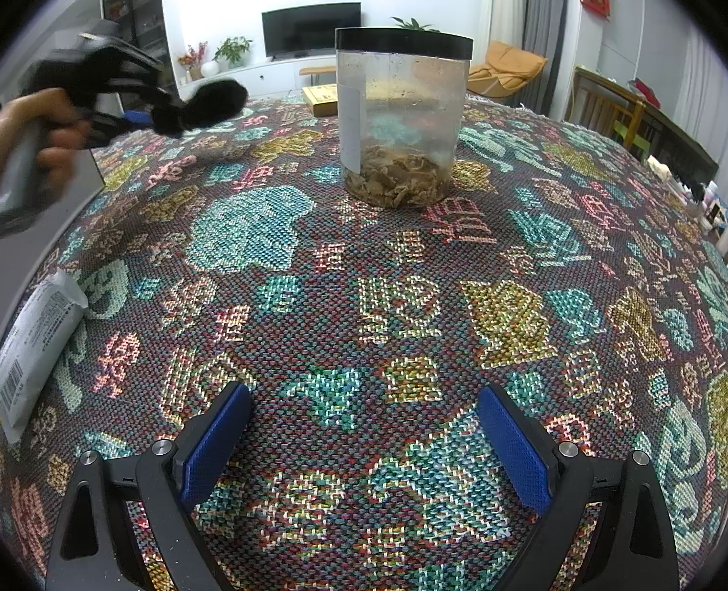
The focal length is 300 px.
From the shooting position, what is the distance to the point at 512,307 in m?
0.139

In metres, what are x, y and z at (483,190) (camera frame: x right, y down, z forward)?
(0.094, -0.083, 0.209)

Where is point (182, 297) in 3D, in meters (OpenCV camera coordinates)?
(-0.103, 0.000, 0.145)

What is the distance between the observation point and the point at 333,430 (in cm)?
10.4

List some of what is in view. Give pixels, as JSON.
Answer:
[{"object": "black lid", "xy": [404, 43]}, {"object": "barcode", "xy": [13, 379]}]

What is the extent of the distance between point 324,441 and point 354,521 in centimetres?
3.3

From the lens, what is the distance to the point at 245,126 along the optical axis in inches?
12.76

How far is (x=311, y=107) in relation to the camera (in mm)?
322

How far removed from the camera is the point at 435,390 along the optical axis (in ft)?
0.372

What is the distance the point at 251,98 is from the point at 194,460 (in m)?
2.927

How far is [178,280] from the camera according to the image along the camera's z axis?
0.502 ft

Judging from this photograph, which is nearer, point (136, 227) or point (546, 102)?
point (136, 227)

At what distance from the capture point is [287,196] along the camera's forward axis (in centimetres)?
20.0

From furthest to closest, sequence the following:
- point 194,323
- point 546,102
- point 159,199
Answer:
point 546,102 → point 159,199 → point 194,323

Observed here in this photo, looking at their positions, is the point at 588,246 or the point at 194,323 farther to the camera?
the point at 588,246

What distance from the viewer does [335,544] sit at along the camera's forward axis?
75 mm

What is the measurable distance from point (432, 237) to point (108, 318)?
0.690ft

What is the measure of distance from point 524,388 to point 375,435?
6.8 centimetres
